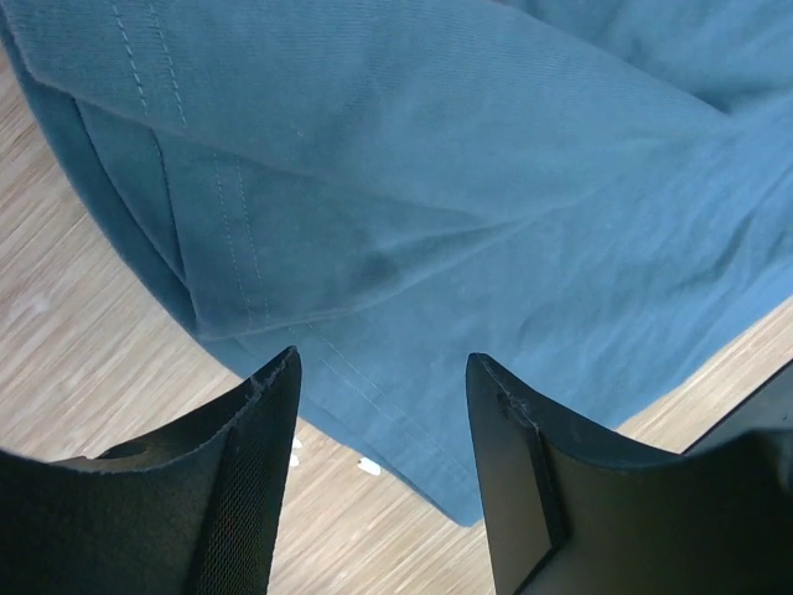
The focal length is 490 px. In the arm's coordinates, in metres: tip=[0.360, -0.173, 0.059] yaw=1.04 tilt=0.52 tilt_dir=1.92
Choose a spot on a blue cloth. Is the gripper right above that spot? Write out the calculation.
Blue cloth: at (394, 189)
Going straight down, the gripper lands at: (347, 297)
Error right in the image ~ 0.017 m
Error up in the image ~ 0.041 m
Image right, in the arm's axes = (cos(yaw), sin(yaw)) = (cos(1.04), sin(1.04)) = (0.506, 0.862)
Image up, in the arm's axes = (-sin(yaw), cos(yaw)) = (-0.862, 0.506)
Move = error right * image right + error up * image up = 0.017 * (0.506, 0.862) + 0.041 * (-0.862, 0.506) = (-0.027, 0.035) m
New position = tip + move = (0.360, -0.173) + (-0.027, 0.035) = (0.333, -0.138) m
Distance to move = sqrt((-0.027)**2 + 0.035**2) = 0.044 m
Lined up (within 0.02 m)? 0.044 >= 0.02, so no
